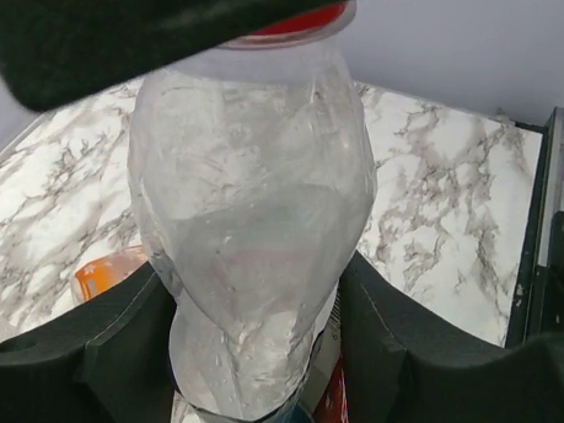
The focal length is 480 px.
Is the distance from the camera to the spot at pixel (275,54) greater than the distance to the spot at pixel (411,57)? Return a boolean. False
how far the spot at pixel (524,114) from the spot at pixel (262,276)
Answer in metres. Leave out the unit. 0.793
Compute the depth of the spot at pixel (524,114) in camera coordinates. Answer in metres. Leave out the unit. 0.762
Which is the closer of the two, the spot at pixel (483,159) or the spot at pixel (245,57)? spot at pixel (245,57)
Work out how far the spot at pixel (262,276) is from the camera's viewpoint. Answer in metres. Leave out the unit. 0.094
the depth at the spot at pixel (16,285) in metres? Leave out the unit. 0.572
